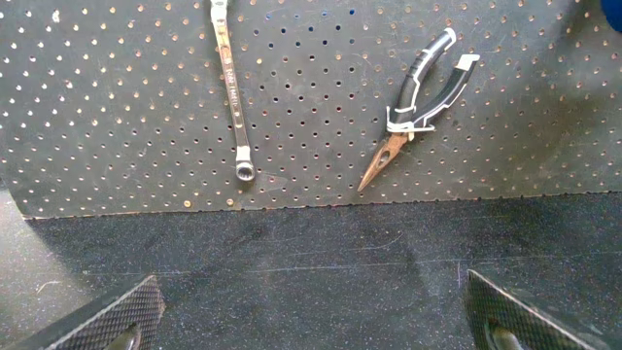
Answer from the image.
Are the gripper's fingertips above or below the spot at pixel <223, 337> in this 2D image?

Above.

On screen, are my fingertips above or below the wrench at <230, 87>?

Below.

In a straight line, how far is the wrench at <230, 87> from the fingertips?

Approximately 0.250 metres.

